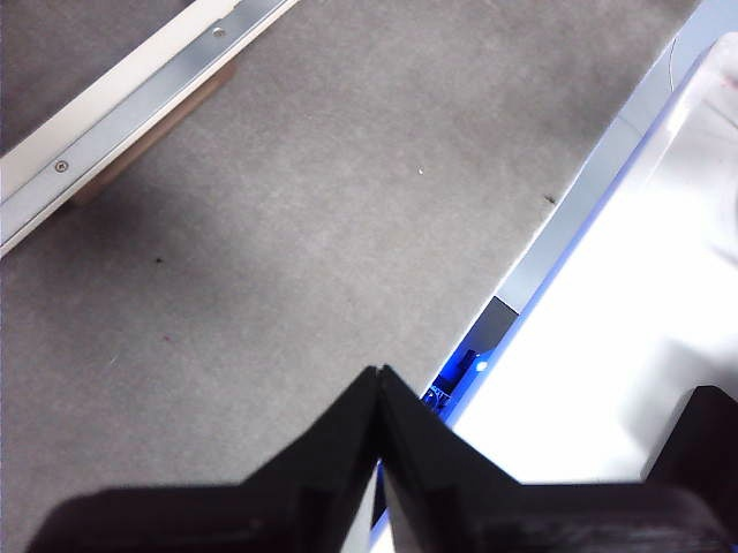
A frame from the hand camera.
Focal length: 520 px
Prompt: Which of the spot at (x=53, y=519) and the spot at (x=501, y=459) is the camera farther from?
1: the spot at (x=53, y=519) 2: the spot at (x=501, y=459)
Response: 2

Prompt: distance from camera to the spot at (x=218, y=58)?
1: 12.5 inches 2: 7.4 inches
Response: 1

Prompt: Of the spot at (x=68, y=325) and the spot at (x=263, y=131), which lies nearer to the camera?
1: the spot at (x=68, y=325) 2: the spot at (x=263, y=131)
Response: 1

